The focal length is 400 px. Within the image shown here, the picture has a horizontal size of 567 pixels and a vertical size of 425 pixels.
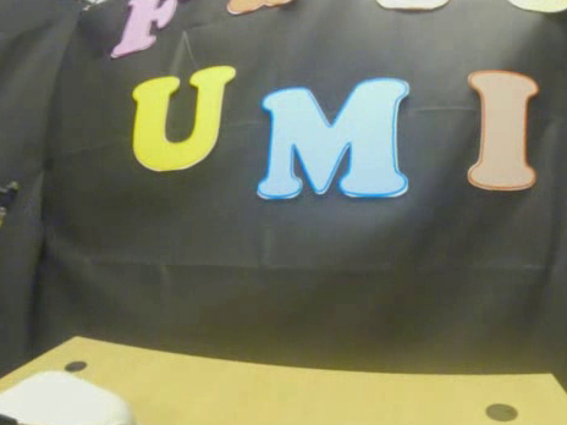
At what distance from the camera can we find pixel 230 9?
910 mm

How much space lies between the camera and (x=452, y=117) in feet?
2.326

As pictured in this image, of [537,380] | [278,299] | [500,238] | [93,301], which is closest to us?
[537,380]

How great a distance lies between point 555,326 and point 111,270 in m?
1.102

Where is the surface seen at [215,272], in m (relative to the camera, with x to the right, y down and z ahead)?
(-0.160, 0.151, 0.885)

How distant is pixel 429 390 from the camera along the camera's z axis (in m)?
0.555

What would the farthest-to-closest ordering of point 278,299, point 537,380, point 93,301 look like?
point 93,301 > point 278,299 > point 537,380

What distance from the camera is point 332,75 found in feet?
2.630

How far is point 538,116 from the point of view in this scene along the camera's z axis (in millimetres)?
649

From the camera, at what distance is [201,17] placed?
37.05 inches

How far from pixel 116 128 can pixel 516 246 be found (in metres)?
1.052

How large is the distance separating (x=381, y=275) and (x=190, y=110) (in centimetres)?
64.1

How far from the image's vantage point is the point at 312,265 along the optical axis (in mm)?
803

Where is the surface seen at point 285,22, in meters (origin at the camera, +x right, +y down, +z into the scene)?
(-0.033, -0.527, 0.850)

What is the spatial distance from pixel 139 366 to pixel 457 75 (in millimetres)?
925

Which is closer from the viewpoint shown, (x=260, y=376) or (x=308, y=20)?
(x=260, y=376)

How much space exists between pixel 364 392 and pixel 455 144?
55.6 centimetres

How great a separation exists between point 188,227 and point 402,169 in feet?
1.658

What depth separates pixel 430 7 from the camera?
0.730 m

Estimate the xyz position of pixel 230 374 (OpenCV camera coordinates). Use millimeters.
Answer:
(-113, 328, 662)

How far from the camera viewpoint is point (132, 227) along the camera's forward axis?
97.2 centimetres

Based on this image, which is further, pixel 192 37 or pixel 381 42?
pixel 192 37

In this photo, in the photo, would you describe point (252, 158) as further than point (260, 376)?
Yes
